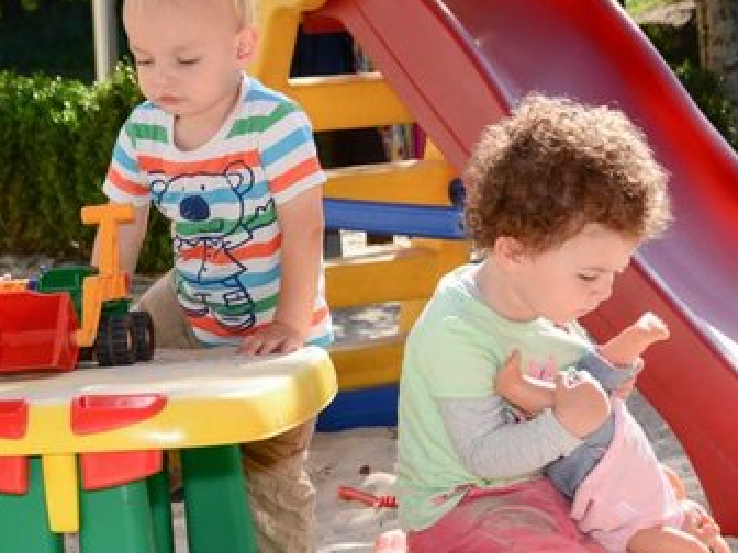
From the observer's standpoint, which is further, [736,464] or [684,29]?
[684,29]

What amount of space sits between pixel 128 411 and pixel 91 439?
60mm

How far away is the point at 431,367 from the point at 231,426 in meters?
0.59

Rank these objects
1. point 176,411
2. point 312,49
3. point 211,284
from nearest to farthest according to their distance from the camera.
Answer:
point 176,411 < point 211,284 < point 312,49

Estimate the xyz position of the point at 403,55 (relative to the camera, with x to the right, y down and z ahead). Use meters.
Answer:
(0.09, -0.60, 5.59)

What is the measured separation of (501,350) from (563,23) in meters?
3.19

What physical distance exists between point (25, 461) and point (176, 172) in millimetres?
1084

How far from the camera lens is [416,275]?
6.10 m

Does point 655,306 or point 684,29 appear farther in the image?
point 684,29

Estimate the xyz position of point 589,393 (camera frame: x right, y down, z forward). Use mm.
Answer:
(326, 174, 3087)

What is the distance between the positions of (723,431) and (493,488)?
1583 mm

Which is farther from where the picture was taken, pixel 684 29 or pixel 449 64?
pixel 684 29

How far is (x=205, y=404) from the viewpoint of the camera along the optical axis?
8.75 feet

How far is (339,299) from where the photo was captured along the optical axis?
19.4 feet

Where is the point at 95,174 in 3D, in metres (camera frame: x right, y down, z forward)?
(-1.24, -0.47, 9.35)

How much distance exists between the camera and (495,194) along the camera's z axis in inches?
127

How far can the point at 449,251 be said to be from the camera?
6174mm

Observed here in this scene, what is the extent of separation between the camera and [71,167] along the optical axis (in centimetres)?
955

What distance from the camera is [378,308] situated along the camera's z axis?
8.81 metres

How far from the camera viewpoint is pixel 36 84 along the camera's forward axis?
32.3 ft

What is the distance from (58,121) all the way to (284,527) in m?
6.17

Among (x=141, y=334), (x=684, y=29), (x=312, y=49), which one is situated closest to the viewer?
(x=141, y=334)

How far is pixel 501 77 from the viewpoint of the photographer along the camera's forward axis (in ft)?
18.3
